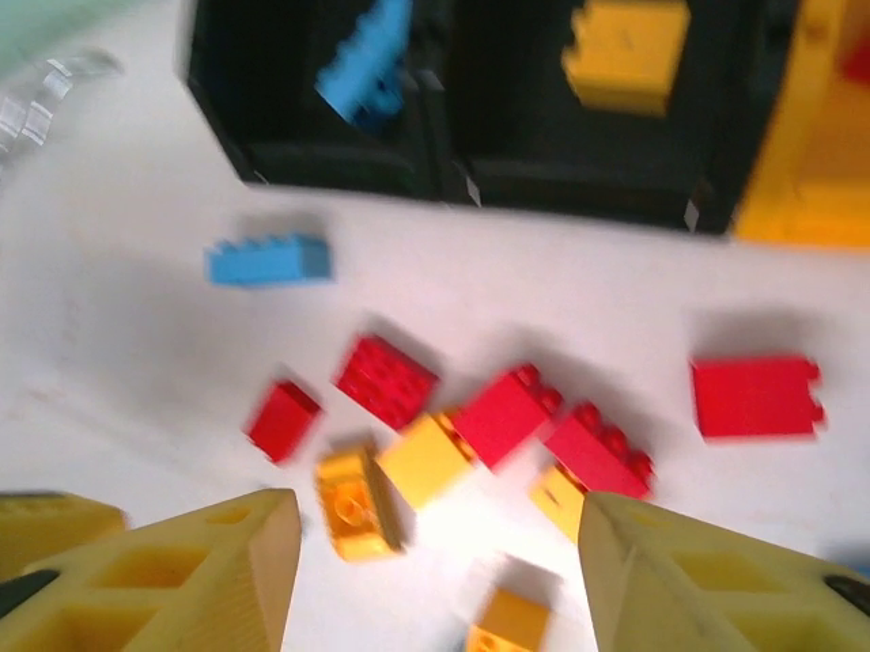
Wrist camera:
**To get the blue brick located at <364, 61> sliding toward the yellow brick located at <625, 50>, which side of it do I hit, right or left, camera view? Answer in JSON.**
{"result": "left"}

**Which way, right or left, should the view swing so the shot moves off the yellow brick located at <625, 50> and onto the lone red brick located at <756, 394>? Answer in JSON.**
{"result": "right"}

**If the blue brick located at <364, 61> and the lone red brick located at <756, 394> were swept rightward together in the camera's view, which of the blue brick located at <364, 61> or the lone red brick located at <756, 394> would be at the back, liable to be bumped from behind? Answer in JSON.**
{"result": "the blue brick"}

